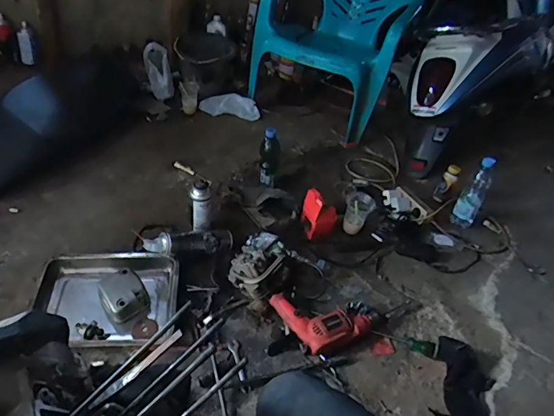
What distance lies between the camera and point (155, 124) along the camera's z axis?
5.627ft

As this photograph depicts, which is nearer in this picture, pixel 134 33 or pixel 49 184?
pixel 49 184

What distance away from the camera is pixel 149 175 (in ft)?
4.815

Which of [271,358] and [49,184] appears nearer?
[271,358]

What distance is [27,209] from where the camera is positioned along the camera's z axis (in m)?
1.291

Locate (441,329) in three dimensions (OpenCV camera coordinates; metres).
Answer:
(0.409, 0.304, 1.089)

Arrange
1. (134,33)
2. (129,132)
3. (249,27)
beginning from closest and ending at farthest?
(129,132)
(134,33)
(249,27)

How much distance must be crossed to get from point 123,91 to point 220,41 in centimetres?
53.6

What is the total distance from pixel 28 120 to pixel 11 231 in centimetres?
44.4

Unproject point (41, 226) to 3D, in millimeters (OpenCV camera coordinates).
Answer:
(-716, 58, 1240)

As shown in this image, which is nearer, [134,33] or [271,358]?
[271,358]

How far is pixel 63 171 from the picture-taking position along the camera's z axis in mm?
1462

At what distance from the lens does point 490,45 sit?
147.2cm

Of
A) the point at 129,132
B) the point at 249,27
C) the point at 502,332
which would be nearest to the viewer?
the point at 502,332

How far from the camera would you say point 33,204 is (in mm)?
1310

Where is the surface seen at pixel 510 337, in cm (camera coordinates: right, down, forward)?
(56.3, 31.2, 107.0)

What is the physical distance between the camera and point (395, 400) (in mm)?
945

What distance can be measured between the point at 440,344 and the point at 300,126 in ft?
3.469

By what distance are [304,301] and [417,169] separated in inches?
31.72

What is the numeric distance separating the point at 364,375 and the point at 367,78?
1.023 meters

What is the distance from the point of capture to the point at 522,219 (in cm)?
146.8

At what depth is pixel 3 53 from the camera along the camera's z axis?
1.531 meters

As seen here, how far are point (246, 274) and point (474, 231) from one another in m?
0.767
